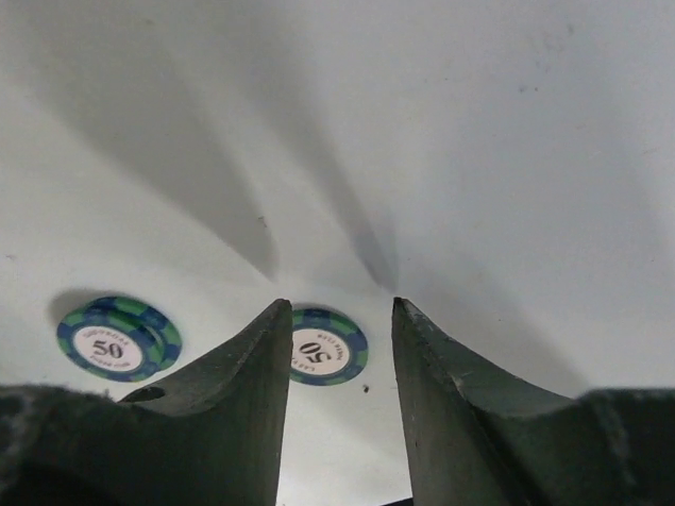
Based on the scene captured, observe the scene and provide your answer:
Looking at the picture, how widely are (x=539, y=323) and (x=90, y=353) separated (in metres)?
0.17

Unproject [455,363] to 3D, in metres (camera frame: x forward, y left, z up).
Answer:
(0.090, -0.023, -0.022)

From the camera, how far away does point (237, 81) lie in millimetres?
115

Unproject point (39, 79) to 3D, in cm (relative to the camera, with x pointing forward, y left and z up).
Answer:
(12.0, 7.8, 4.6)

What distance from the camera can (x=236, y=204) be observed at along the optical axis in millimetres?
138

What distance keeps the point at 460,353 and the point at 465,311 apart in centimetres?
6.2

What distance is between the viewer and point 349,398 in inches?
7.54

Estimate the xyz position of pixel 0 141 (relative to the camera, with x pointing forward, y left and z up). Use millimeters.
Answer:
(132, 97, 32)

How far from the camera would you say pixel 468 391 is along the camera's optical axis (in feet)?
0.24

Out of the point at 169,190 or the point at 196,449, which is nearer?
the point at 196,449

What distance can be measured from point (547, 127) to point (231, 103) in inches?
3.20

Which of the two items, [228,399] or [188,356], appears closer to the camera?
[228,399]

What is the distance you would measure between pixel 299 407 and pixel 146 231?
0.332 feet

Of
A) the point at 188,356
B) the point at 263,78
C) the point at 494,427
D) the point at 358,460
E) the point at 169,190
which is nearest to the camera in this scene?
the point at 494,427

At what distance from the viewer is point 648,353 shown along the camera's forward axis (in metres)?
0.16

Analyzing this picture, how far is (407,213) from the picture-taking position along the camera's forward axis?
13.4 cm

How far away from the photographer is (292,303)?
0.527 feet

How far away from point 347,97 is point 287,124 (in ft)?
0.06

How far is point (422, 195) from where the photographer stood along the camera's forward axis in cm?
13.0

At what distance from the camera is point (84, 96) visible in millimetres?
121

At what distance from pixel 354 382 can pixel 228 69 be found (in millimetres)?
125

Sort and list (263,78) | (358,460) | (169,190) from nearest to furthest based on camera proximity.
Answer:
(263,78) → (169,190) → (358,460)

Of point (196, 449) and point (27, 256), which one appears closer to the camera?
point (196, 449)
